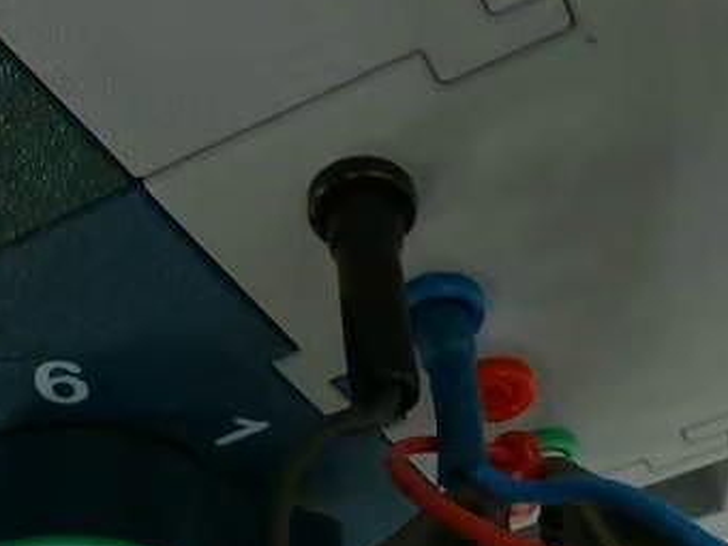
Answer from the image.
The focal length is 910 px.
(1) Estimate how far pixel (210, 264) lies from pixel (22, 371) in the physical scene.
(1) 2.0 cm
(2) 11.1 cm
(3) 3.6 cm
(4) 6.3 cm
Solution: (3) 3.6 cm
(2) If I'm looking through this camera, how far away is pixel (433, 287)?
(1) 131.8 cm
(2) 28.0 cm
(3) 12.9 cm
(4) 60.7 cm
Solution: (3) 12.9 cm
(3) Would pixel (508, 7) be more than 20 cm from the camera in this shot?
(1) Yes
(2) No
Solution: (2) No
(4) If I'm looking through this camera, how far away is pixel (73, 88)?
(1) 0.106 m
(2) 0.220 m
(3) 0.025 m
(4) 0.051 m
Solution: (1) 0.106 m
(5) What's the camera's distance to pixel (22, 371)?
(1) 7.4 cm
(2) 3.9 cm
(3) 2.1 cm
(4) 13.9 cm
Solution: (4) 13.9 cm
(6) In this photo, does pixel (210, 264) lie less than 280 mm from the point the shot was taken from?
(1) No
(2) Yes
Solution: (2) Yes
